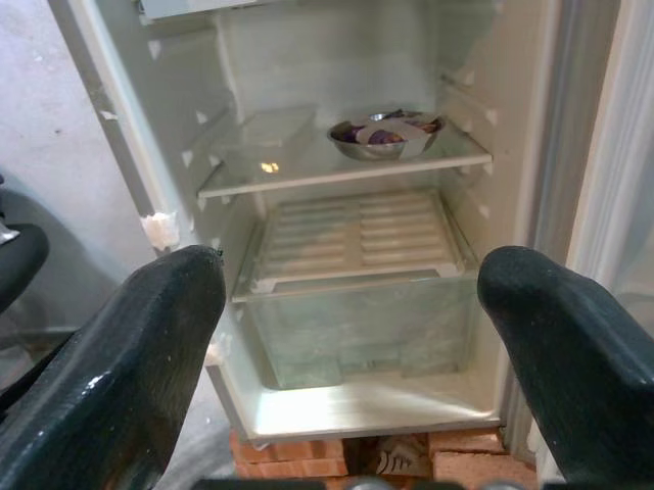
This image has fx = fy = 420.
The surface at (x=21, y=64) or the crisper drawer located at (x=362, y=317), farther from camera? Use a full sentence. Between the surface at (x=21, y=64) and the crisper drawer located at (x=362, y=317), the one lying at greater depth is the surface at (x=21, y=64).
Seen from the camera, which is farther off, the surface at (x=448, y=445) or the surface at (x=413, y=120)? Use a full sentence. Ranking the surface at (x=448, y=445) and the surface at (x=413, y=120) by depth, the farther comes out as the surface at (x=448, y=445).
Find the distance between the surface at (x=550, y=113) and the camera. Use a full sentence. Measured from the camera, the surface at (x=550, y=113) is 14.3 inches away.
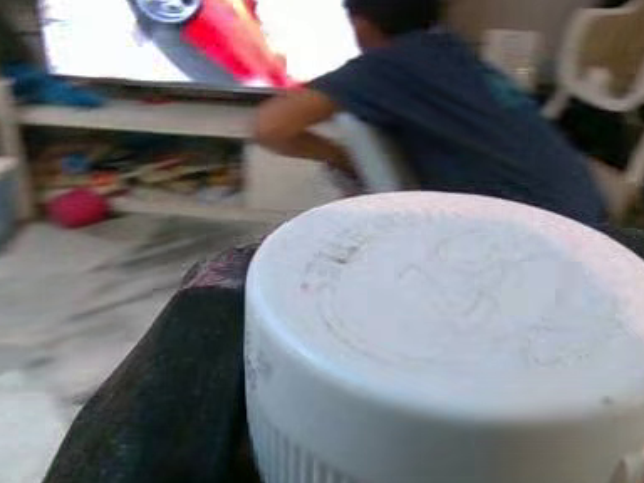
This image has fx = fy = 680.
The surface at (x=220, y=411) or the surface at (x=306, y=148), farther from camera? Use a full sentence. Between the surface at (x=220, y=411) and the surface at (x=306, y=148), the one lying at greater depth is the surface at (x=306, y=148).
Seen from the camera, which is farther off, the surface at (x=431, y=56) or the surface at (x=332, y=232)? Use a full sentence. Ranking the surface at (x=431, y=56) and the surface at (x=332, y=232) by depth, the farther comes out as the surface at (x=431, y=56).
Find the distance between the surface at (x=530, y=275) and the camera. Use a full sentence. Measured from the camera, the surface at (x=530, y=275) is 2.5 inches away.
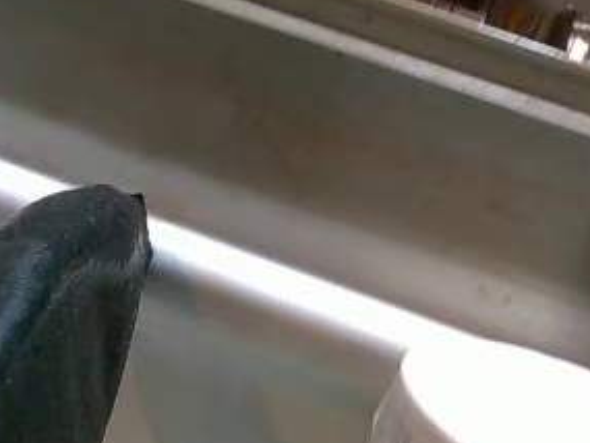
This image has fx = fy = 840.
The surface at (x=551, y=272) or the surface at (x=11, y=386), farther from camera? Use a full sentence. Between the surface at (x=551, y=272) and the surface at (x=11, y=386), the one lying at greater depth is the surface at (x=551, y=272).
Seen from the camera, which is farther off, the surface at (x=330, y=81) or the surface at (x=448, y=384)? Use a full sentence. Ranking the surface at (x=330, y=81) and the surface at (x=448, y=384) by depth, the farther comes out as the surface at (x=330, y=81).
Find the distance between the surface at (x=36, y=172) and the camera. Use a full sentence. Measured from the camera, the surface at (x=36, y=172) is 4.9 inches away.
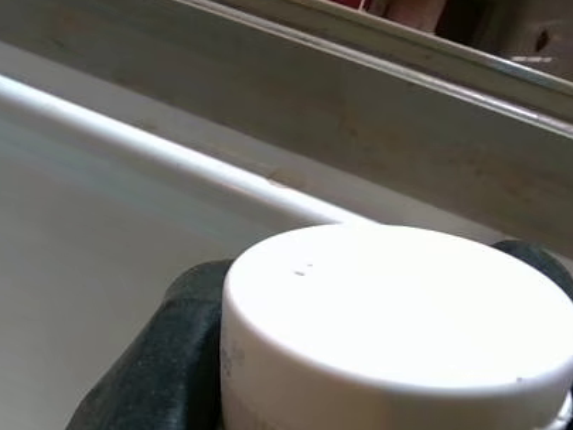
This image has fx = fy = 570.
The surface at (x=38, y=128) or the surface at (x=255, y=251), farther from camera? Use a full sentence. Between the surface at (x=38, y=128) and the surface at (x=255, y=251), the one lying at greater depth is the surface at (x=38, y=128).
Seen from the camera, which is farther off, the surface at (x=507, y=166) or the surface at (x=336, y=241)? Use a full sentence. Ranking the surface at (x=507, y=166) and the surface at (x=336, y=241) by depth, the farther comes out as the surface at (x=507, y=166).
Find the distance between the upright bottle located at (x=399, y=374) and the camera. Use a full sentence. Measured from the camera, the upright bottle located at (x=399, y=374) is 2.1 inches away.
